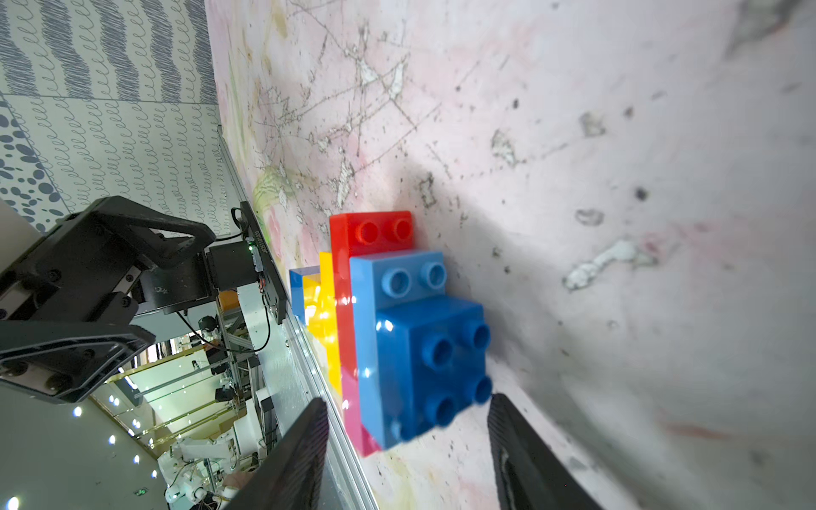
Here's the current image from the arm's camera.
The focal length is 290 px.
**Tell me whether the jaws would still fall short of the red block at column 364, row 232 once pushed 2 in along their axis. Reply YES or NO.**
NO

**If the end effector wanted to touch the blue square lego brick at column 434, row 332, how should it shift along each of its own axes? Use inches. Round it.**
0 in right, 1 in up, 0 in forward

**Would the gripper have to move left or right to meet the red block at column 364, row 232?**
left

